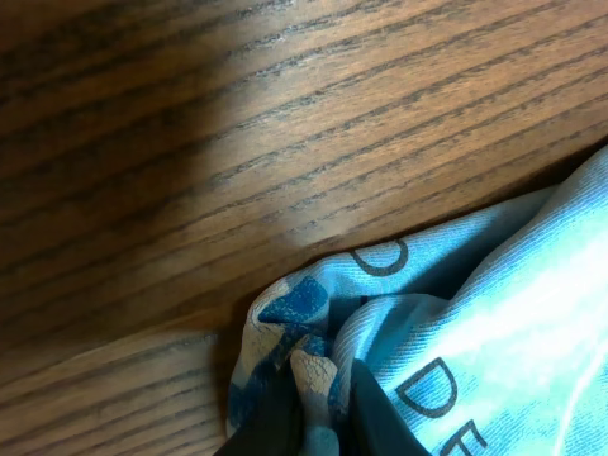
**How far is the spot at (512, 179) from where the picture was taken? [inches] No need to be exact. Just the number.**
4

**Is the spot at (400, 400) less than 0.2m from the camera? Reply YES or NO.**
YES.

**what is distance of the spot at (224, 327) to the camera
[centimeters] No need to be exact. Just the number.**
10

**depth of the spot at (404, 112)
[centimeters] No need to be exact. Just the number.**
9

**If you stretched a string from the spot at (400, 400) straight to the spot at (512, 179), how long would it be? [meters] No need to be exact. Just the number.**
0.06

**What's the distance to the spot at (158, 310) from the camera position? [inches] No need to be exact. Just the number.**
4

